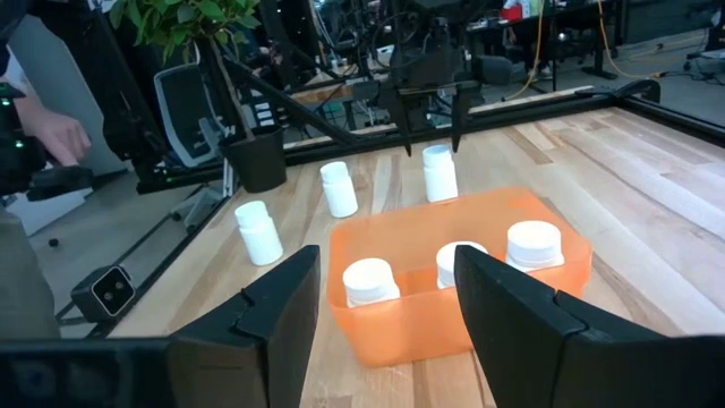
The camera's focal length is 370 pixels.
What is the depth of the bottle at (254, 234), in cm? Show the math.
Physical span: about 3.8 cm
Endpoints: (244, 239), (274, 227)
Span in the image = sqrt((274 - 244)^2 + (239 - 227)^2) = 32 px
Distance from the camera = focal length * physical span / span in the image = 370 * 3.8 / 32 = 43.9 cm
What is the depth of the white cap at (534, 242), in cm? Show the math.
Physical span: about 3.5 cm
Endpoints: (534, 221), (534, 268)
Span in the image = 268 - 221 = 47 px
Distance from the camera = focal length * physical span / span in the image = 370 * 3.5 / 47 = 27.6 cm
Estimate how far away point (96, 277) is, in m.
0.391
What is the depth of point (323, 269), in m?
0.412
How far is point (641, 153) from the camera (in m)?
0.492
